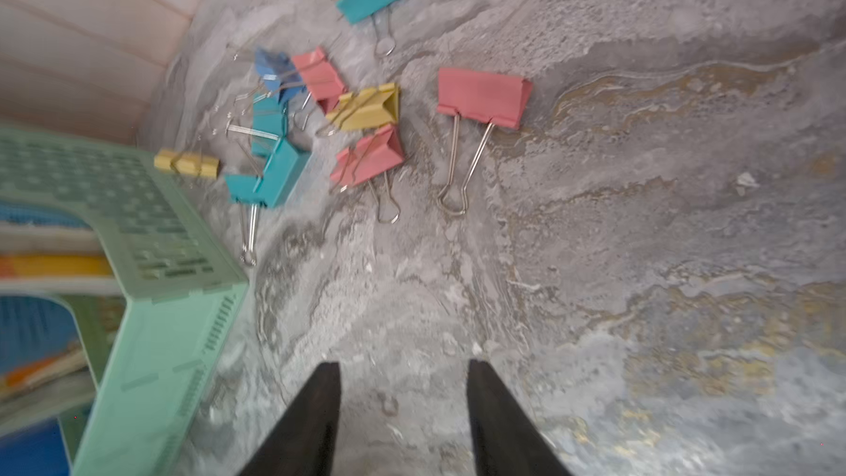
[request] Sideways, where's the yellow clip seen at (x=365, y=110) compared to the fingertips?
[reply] Best guess: 3.0cm to the left.
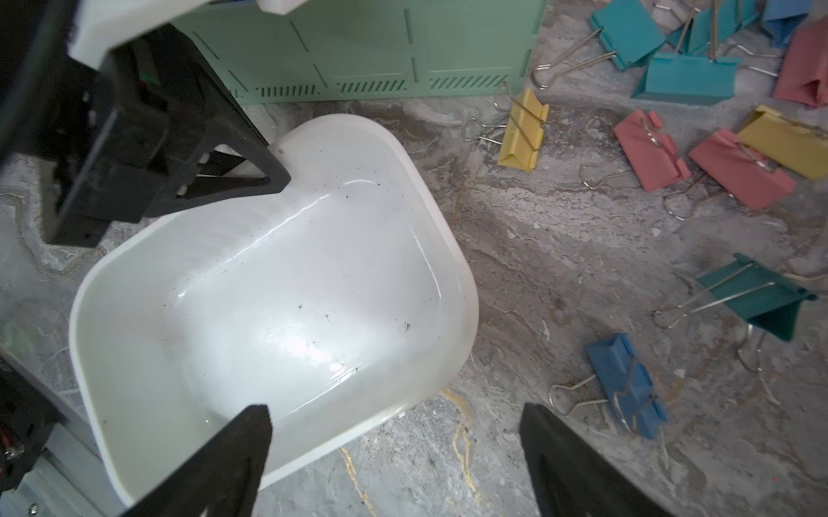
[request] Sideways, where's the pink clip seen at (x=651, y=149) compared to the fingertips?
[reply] Best guess: 17.1cm to the right.
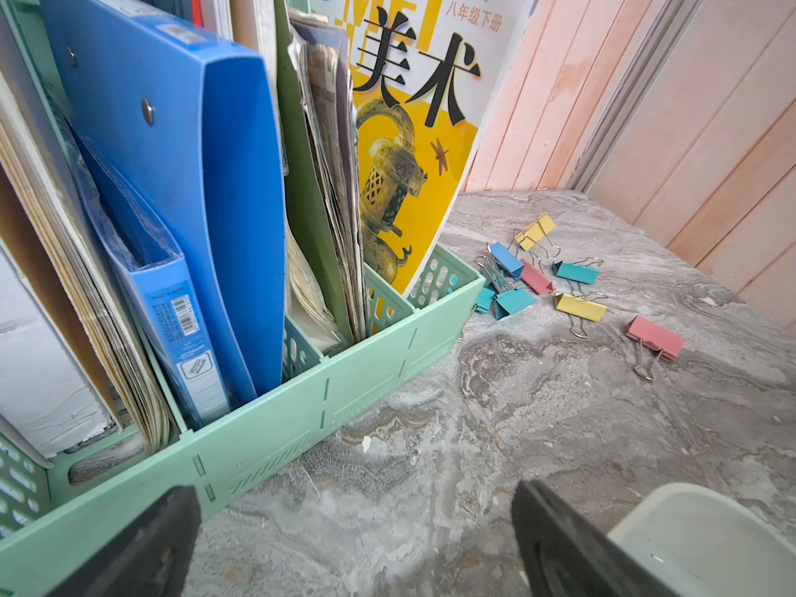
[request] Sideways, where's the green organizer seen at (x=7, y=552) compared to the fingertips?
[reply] Best guess: 13.0cm to the left.
